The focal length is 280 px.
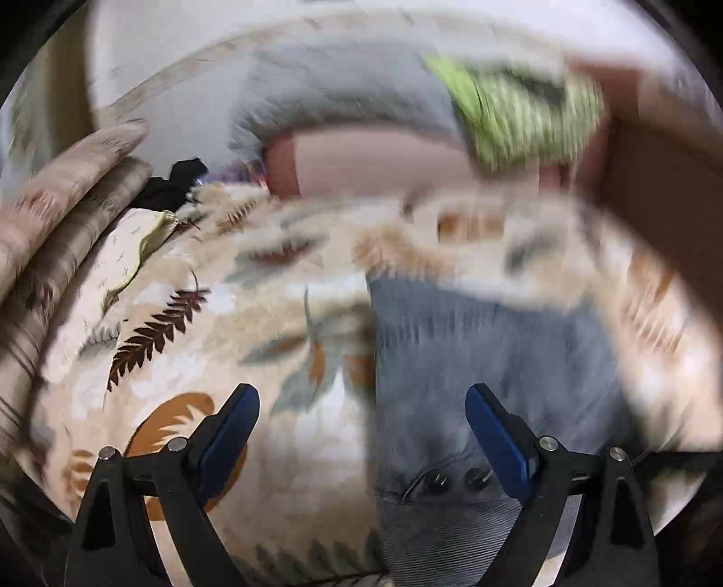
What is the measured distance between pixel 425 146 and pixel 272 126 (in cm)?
37.1

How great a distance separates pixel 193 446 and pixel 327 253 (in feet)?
1.111

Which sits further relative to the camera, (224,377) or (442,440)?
(224,377)

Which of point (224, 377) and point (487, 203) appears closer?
point (224, 377)

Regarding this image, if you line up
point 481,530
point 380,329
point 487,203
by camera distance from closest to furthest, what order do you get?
1. point 481,530
2. point 380,329
3. point 487,203

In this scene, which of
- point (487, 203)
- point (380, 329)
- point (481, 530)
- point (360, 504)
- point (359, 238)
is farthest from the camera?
point (487, 203)

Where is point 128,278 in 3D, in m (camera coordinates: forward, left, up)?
(0.365, 0.415, 0.057)

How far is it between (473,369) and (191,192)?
2.556ft

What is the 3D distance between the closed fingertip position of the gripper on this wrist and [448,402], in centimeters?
7.4

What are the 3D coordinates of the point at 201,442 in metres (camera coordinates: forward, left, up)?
(0.069, 0.050, -0.041)

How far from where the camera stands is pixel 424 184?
60.1cm

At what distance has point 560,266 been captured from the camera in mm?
319

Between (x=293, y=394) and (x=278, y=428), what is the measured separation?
0.109 ft

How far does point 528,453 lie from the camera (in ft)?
0.199

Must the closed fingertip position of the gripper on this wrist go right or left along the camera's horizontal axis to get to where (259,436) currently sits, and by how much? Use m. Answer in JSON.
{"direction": "left", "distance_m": 0.076}

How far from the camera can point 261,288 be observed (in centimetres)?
32.5

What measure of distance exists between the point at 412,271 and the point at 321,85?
1.700ft

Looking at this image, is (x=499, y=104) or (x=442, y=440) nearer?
(x=442, y=440)

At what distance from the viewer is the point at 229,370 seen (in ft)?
0.762

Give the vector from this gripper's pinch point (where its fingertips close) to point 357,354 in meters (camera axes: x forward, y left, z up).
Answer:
(0.114, 0.002, -0.005)

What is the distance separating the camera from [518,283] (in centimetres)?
30.9

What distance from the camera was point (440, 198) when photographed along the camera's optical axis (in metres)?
0.557

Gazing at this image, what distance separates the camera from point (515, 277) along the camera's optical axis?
32.0 cm

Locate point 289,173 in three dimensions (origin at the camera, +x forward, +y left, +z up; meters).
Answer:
(0.607, 0.174, 0.336)

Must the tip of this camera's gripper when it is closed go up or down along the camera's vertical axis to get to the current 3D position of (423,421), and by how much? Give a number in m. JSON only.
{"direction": "down", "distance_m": 0.036}

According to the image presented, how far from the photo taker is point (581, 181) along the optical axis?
1.772ft

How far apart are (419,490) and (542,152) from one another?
726 millimetres
